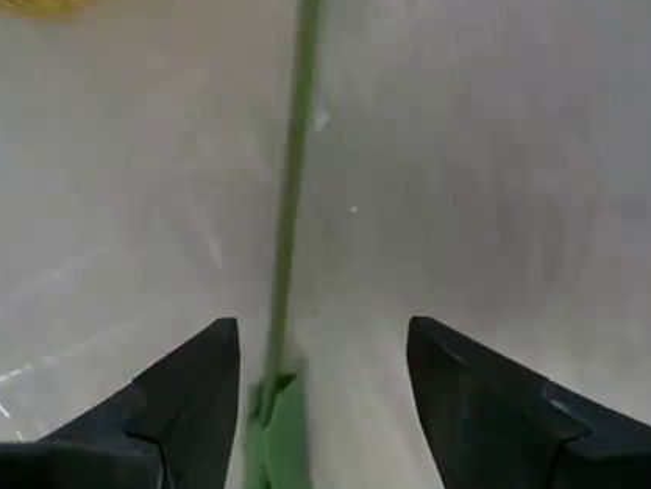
the thin green stem seen at (288, 236) range from camera: 12.9cm.
range to the spot at pixel (281, 44): 11.9cm.
larger camera distance the spot at pixel (603, 252) or the spot at pixel (364, 438): The spot at pixel (364, 438).
the spot at pixel (490, 224) distance to camera: 12.0cm.
the spot at pixel (294, 25) camera range: 11.8cm.
